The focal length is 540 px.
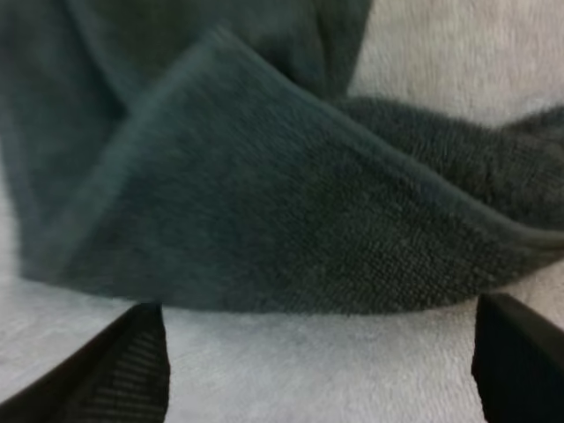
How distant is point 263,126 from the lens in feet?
0.665

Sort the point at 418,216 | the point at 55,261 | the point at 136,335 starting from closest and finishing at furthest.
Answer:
the point at 136,335
the point at 418,216
the point at 55,261

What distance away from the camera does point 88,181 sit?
8.83 inches

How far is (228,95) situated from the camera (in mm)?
207

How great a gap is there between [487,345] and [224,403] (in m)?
0.144

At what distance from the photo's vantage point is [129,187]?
213mm

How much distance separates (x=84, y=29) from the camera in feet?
0.770

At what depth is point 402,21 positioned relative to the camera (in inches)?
9.41

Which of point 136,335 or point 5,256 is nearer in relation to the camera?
point 136,335

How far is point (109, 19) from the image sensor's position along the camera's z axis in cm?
23.2

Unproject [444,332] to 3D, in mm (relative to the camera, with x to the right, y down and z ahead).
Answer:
(63, 46, 218)

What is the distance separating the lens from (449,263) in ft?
0.604

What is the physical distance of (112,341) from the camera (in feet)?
0.290

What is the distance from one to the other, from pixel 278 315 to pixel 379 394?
0.167 feet

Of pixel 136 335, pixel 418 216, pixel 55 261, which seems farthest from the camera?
pixel 55 261

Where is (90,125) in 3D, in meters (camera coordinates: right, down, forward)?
(-0.088, -0.042, 0.239)

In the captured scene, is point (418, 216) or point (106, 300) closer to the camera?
point (418, 216)

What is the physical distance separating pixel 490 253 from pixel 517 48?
105 mm

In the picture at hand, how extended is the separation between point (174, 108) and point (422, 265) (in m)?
0.111

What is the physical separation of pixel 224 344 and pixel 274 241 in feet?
0.183

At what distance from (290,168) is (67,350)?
126 millimetres

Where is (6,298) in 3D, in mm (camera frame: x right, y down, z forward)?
(-124, 35, 238)

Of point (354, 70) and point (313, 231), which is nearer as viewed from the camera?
point (313, 231)
